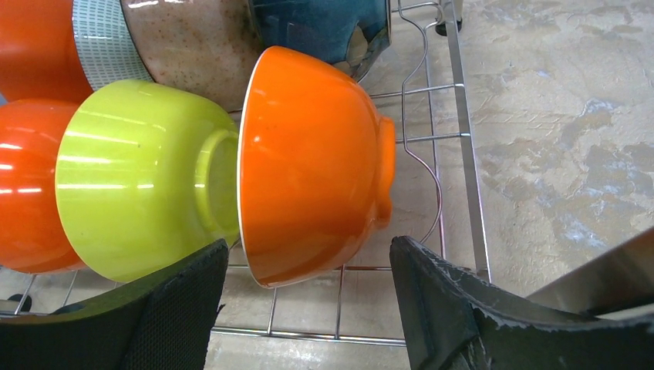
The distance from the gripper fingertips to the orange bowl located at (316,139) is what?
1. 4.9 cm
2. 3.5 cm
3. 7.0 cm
1
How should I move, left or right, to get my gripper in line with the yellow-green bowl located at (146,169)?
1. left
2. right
1
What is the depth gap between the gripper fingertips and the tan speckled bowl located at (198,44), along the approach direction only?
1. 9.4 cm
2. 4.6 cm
1
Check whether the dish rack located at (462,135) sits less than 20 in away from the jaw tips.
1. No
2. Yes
2
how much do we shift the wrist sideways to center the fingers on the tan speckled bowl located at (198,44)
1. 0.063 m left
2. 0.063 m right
1
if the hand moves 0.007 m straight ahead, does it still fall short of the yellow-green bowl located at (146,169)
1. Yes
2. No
1
